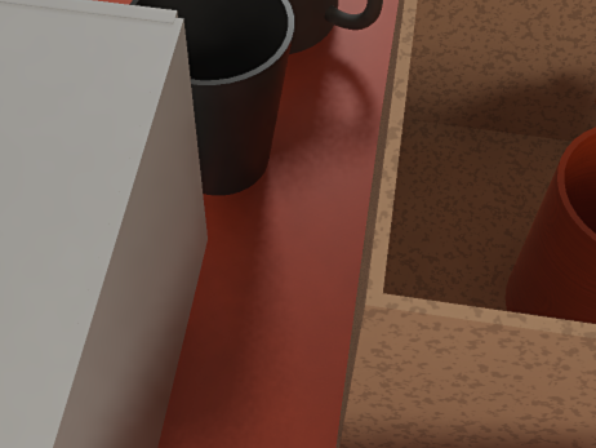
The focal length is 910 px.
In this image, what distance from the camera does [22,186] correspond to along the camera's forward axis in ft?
1.07

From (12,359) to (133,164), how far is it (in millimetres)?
85

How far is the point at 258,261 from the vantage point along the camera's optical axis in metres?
0.51

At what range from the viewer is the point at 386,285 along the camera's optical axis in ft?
1.63

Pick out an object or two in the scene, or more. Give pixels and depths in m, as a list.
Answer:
- cup (226, 47): 0.518 m

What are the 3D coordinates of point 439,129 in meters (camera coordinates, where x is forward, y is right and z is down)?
(0.558, 0.087, -0.058)

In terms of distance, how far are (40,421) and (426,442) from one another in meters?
0.13

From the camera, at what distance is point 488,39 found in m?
0.50

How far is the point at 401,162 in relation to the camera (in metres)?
0.54

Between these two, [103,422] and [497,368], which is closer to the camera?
[497,368]

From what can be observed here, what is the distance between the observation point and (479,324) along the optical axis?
0.790ft

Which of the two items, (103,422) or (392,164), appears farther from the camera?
(103,422)

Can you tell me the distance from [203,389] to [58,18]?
0.646ft

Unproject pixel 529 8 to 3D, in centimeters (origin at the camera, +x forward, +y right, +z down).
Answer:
(47.7, 12.1, -11.2)

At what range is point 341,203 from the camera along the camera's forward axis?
0.53 meters

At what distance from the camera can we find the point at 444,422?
29.8 cm

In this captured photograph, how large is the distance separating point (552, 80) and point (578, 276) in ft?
0.49
